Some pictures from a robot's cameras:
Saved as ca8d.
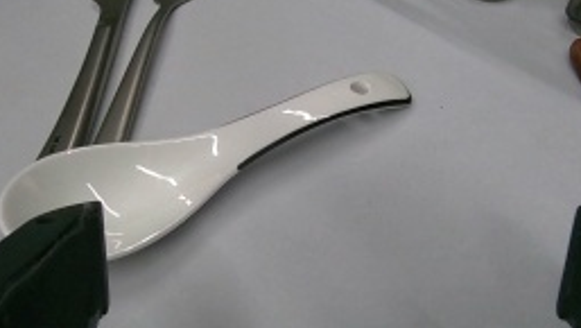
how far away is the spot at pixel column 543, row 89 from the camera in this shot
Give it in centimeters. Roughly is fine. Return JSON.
{"answer_cm": 17}
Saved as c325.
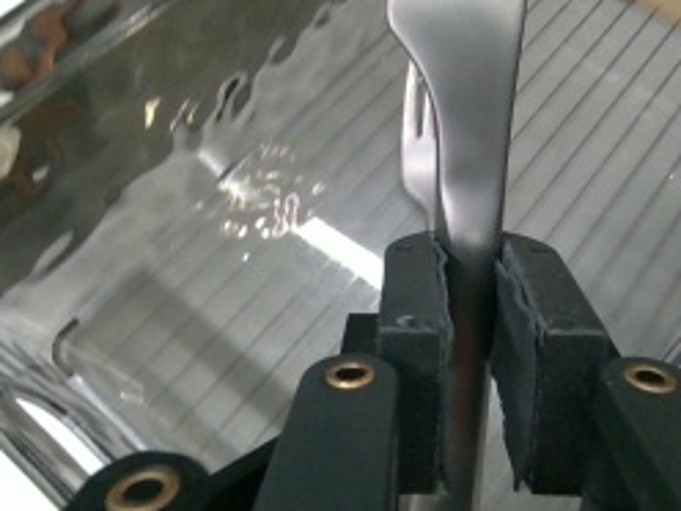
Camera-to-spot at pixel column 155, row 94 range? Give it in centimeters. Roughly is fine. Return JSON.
{"answer_cm": 16}
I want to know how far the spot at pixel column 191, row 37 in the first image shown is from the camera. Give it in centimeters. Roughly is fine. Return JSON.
{"answer_cm": 22}
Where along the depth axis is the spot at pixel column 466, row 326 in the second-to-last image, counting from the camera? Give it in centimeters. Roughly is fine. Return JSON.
{"answer_cm": 12}
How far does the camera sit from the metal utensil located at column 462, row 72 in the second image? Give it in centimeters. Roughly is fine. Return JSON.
{"answer_cm": 9}
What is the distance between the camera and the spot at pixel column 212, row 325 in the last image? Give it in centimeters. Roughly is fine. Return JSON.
{"answer_cm": 19}
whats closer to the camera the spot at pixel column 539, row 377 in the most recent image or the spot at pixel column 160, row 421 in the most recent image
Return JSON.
{"answer": "spot at pixel column 539, row 377 in the most recent image"}
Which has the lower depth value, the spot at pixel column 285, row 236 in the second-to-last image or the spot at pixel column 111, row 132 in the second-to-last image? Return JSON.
{"answer": "spot at pixel column 285, row 236 in the second-to-last image"}
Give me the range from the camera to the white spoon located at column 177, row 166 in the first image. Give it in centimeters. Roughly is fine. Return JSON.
{"answer_cm": 15}
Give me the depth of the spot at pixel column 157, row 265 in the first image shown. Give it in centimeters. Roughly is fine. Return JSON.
{"answer_cm": 14}
